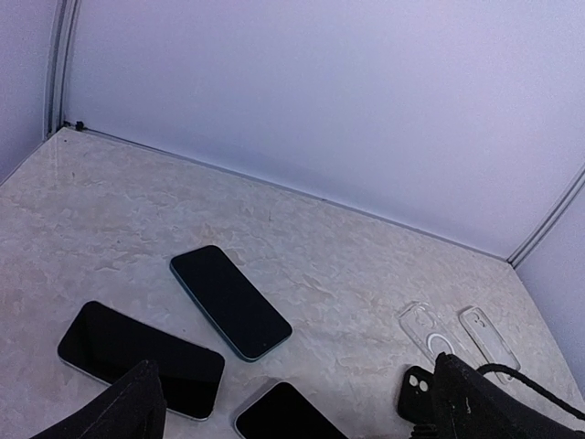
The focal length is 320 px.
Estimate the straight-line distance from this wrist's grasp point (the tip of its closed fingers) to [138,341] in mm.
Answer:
219

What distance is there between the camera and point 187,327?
29.5cm

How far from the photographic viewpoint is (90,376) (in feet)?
0.691

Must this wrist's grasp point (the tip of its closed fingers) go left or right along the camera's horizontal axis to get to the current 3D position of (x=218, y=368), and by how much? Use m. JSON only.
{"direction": "left", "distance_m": 0.070}

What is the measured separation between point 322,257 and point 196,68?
35.0 centimetres

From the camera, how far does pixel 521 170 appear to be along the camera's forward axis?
62.6 centimetres

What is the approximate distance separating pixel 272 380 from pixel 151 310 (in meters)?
0.138

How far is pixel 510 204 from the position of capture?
68.8cm

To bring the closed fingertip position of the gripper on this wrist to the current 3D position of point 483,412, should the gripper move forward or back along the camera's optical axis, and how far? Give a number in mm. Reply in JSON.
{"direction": "back", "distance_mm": 33}

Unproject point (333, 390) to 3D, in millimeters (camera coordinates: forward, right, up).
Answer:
(303, 41, -177)

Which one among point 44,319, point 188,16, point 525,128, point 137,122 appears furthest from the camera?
point 525,128

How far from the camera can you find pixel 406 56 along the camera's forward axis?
0.465 metres

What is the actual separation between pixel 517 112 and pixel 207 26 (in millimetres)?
611

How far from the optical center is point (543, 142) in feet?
1.901

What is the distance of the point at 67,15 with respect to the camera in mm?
345

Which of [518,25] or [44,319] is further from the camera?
[518,25]

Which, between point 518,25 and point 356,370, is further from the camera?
point 518,25

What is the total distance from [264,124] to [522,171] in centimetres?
60.2

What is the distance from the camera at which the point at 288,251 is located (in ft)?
1.457

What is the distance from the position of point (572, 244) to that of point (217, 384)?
917mm

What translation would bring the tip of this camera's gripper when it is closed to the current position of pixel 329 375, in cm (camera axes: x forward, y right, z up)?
(22.1, 3.7, -11.5)

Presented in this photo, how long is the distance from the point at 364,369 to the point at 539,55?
25.79 inches

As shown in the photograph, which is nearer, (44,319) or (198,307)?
(44,319)

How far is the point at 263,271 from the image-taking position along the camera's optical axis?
1.306ft

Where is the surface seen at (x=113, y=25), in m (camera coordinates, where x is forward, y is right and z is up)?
(0.385, -0.281, 0.304)

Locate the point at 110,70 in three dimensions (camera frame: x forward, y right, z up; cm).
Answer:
(43.0, -30.1, 24.4)

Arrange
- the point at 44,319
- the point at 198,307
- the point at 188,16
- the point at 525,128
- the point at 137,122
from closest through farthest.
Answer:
the point at 44,319
the point at 198,307
the point at 188,16
the point at 137,122
the point at 525,128
